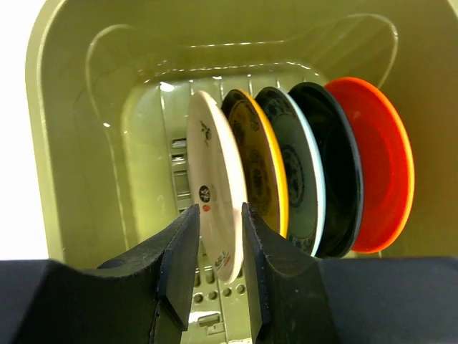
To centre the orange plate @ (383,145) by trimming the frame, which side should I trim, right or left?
left
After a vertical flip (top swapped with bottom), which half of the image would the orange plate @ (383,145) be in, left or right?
right
